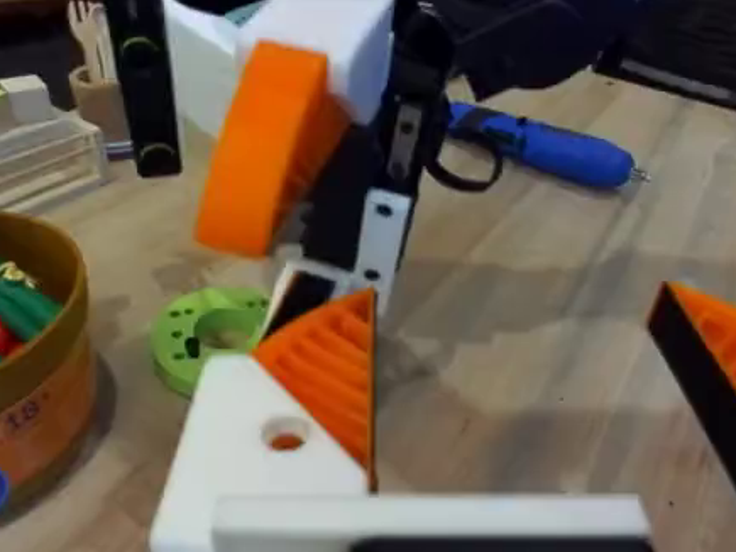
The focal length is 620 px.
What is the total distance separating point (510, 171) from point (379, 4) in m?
0.475

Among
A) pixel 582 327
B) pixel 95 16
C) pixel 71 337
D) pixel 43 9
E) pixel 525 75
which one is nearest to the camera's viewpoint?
pixel 71 337

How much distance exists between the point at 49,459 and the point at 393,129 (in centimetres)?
22.1

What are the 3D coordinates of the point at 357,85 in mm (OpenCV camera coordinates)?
(-3, -51, 167)

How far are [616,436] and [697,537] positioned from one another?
6.7 centimetres

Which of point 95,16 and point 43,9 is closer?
point 95,16

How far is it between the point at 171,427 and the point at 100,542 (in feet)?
0.231

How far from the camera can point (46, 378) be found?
26.3cm

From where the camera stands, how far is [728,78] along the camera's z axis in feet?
5.058

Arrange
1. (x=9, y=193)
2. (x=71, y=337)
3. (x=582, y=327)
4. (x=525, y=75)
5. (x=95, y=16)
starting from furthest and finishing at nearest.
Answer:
1. (x=95, y=16)
2. (x=9, y=193)
3. (x=582, y=327)
4. (x=525, y=75)
5. (x=71, y=337)

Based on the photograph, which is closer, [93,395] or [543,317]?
[93,395]

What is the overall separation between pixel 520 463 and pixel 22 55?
2.163m

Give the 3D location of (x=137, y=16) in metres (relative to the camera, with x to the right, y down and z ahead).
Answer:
(-0.115, -0.129, 0.306)

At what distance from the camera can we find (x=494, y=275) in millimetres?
486

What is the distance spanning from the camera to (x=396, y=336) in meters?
0.419

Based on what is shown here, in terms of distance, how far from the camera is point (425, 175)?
0.606m

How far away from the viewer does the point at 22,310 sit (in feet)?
0.954

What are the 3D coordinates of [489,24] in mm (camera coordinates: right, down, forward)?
(55, -114, 281)

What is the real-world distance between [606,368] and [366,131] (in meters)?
0.272

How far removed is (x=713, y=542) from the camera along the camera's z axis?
31.8 cm

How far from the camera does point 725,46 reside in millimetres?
1519

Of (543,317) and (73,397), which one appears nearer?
(73,397)

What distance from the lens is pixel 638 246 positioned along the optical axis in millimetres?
540
